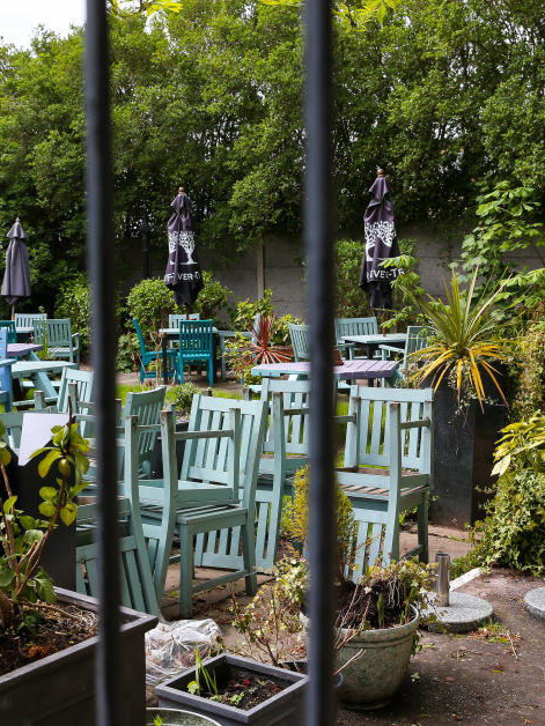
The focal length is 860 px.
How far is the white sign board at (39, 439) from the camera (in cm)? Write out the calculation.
Edge pixels: (67, 413), (18, 465)
True size ≈ 24.8 cm
Size in the image = sqrt((67 - 18)^2 + (465 - 413)^2) = 71 px
Depth = focal length * true size / size in the image = 860 * 24.8 / 71 = 300.4 cm
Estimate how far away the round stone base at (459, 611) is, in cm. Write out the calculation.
Edge pixels: (425, 609), (493, 615)
True size ≈ 26.4 cm
Size in the image = sqrt((493 - 425)^2 + (615 - 609)^2) = 68 px
Depth = focal length * true size / size in the image = 860 * 26.4 / 68 = 333.9 cm
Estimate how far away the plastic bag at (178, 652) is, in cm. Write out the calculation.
Edge pixels: (144, 647), (222, 647)
True size ≈ 25.7 cm
Size in the image = 222 - 144 = 78 px
Depth = focal length * true size / size in the image = 860 * 25.7 / 78 = 283.4 cm
